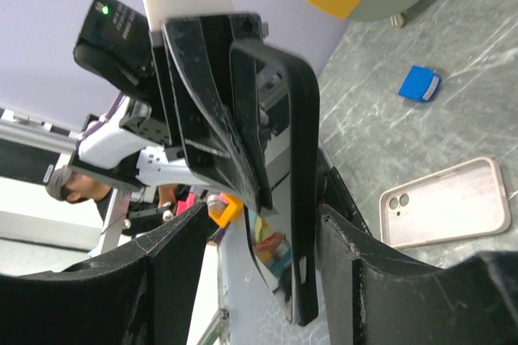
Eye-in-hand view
distance camera to the pale beige phone case (mm) = 343
the pale beige phone case est. width (mm) = 77
